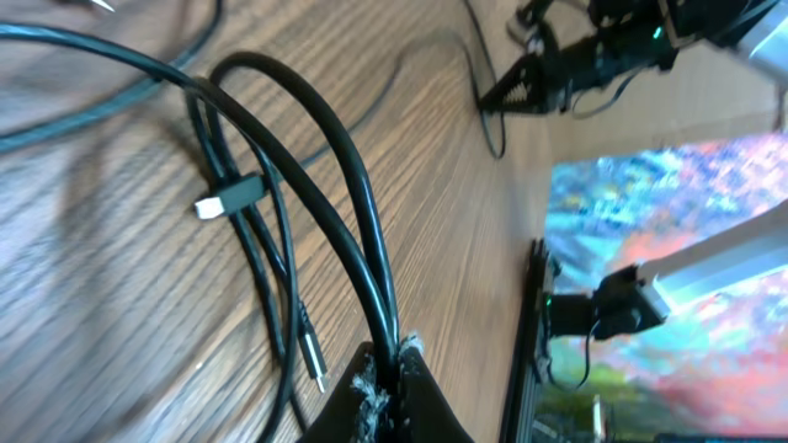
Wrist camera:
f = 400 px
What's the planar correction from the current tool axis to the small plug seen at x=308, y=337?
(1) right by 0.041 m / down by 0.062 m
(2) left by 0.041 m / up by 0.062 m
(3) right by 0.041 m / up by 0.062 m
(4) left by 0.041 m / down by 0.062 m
(4)
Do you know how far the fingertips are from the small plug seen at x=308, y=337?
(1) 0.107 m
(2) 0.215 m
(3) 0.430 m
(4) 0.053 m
(1)
